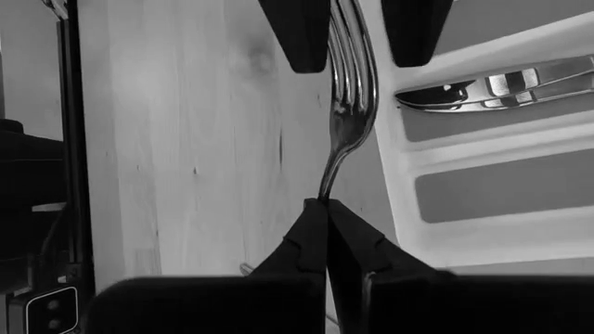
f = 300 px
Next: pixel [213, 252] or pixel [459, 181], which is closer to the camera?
Pixel [459, 181], by the look of it.
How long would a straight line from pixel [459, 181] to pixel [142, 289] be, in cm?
That's roughly 21.7 centimeters.
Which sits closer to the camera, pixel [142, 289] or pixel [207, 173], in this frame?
It looks like pixel [142, 289] is nearer.
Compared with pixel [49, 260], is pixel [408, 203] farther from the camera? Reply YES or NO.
NO
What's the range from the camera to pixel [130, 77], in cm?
It's roughly 31.1 centimeters from the lens.
